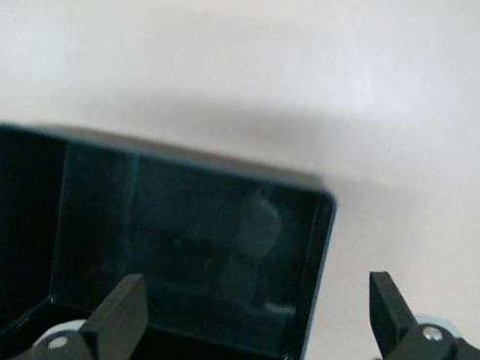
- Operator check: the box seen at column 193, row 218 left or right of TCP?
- Should be left.
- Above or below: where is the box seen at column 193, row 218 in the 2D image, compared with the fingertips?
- The box seen at column 193, row 218 appears above the fingertips in the 2D image.
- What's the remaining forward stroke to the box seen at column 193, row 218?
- That'd be 11.0 inches.
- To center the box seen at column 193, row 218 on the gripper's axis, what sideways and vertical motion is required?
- Go 3.7 inches to the left and 2.5 inches down.
